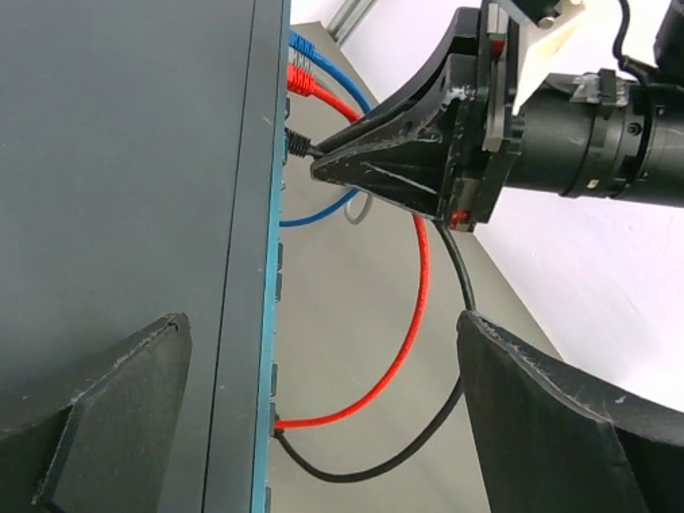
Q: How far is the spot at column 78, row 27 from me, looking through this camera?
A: 186 mm
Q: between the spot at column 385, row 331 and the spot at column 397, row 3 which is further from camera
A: the spot at column 397, row 3
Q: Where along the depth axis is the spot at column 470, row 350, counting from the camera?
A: 136 mm
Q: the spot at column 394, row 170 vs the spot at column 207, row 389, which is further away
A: the spot at column 394, row 170
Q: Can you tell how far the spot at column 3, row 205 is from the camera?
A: 146 mm
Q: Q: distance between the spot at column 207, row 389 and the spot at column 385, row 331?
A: 480 mm
